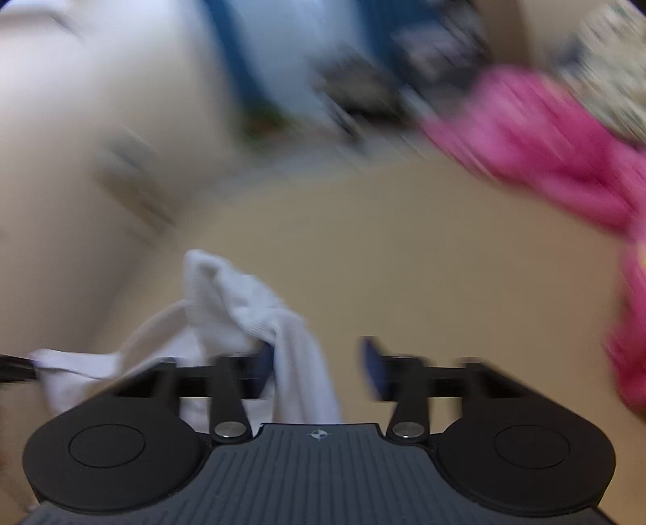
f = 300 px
How far is the point at (286, 120) from me, looking through this camera? No need to be exact.
=> 199 cm
how far between the point at (458, 302) and the point at (286, 120)
No need to be exact.
=> 197 cm
What's the range from the camera to the point at (387, 314)? No need to be exact.
=> 50 cm
How far would I have to move to get from the point at (426, 164) to the point at (96, 439) in a straight line? No need to be exact.
=> 117 cm
Is the point at (458, 302) or the point at (548, 138) the nearer one?
=> the point at (458, 302)
